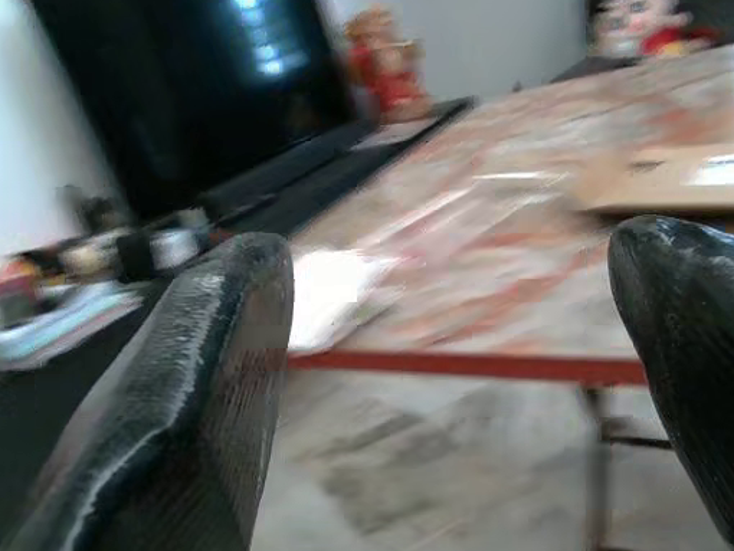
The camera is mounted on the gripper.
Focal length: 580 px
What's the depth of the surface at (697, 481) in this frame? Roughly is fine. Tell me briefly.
Roughly 3 inches.

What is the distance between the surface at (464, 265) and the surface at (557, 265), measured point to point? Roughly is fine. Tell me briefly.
approx 3 inches

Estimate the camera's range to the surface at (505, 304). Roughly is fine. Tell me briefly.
Estimated at 15 inches.

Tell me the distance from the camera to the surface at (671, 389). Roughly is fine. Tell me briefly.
Looks like 3 inches.

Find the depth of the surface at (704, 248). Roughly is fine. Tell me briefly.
Approximately 3 inches.

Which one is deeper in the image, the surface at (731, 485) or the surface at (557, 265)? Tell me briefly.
That would be the surface at (557, 265).

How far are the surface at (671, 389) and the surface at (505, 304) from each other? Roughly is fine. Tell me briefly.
About 12 inches, straight-line.

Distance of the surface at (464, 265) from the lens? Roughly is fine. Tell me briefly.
Somewhere near 18 inches.

